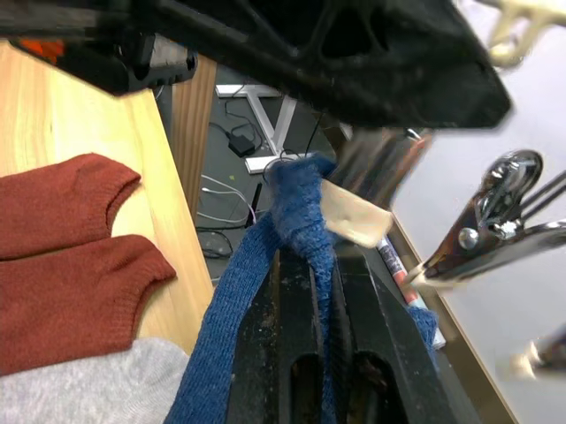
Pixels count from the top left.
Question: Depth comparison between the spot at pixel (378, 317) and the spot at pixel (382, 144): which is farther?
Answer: My answer is the spot at pixel (382, 144).

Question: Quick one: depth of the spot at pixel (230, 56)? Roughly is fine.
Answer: I'd estimate 6 centimetres.

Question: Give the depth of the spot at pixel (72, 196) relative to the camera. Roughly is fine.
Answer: I'd estimate 29 centimetres.

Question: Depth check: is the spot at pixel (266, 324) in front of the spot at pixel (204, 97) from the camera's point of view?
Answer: Yes.

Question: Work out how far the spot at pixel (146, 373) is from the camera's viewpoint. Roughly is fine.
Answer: About 23 centimetres from the camera.

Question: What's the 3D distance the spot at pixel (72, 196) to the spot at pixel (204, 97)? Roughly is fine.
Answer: I'd say 21 centimetres.

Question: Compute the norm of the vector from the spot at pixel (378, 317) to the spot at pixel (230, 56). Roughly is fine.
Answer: They're about 6 centimetres apart.

